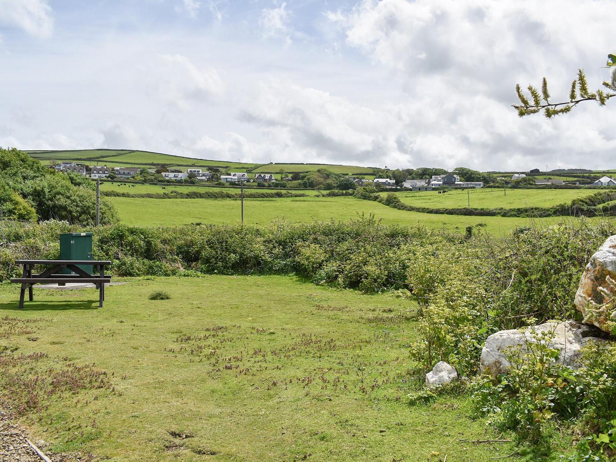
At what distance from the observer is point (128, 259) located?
21.4 metres

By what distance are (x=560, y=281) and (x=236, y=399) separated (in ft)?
16.7

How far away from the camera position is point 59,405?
256 inches

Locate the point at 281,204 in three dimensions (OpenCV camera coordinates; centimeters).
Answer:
(-367, -376, 6456)

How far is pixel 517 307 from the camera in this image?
7.03m

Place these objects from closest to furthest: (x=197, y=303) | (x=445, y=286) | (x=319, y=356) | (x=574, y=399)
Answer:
1. (x=574, y=399)
2. (x=319, y=356)
3. (x=445, y=286)
4. (x=197, y=303)

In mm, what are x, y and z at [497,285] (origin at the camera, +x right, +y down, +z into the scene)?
(3176, 906, 7664)

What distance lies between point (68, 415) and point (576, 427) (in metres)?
6.24

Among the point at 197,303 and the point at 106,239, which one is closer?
the point at 197,303

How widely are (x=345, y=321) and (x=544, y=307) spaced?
6330 mm

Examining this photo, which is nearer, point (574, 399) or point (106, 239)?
point (574, 399)

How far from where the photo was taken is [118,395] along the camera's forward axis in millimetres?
6867

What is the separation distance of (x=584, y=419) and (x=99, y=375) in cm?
705

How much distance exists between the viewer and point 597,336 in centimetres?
571

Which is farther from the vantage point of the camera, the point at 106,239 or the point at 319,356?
the point at 106,239

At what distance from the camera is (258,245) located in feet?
75.9

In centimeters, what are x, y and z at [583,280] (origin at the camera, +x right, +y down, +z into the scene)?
(354, 64, 589)

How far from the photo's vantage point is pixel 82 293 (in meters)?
16.2

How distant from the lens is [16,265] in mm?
18641

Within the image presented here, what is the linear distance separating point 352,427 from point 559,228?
469cm

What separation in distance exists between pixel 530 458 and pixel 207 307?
36.9ft

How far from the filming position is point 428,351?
291 inches

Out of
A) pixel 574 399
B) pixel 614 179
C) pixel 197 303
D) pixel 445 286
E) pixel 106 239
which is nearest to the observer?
pixel 574 399
